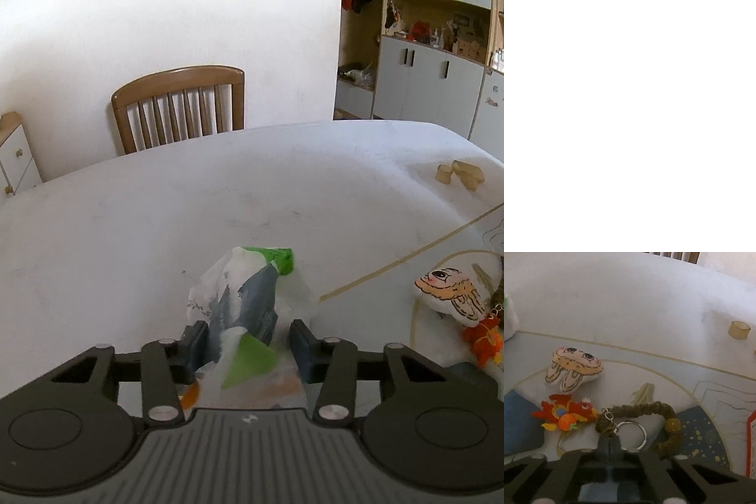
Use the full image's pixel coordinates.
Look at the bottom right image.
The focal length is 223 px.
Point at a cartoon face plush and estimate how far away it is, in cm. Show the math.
Location: (574, 368)
Edge pixels: (550, 364), (593, 379)
Size in pixels = sqrt((593 - 550)^2 + (379 - 364)^2) = 46 px
Real size: about 4.4 cm
Depth = focal length * real size / size in pixels = 223 * 4.4 / 46 = 21.3 cm
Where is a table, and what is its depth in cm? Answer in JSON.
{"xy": [615, 283], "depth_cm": 33.5}
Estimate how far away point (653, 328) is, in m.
0.28
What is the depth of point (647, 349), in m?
0.26
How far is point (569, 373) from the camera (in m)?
0.20
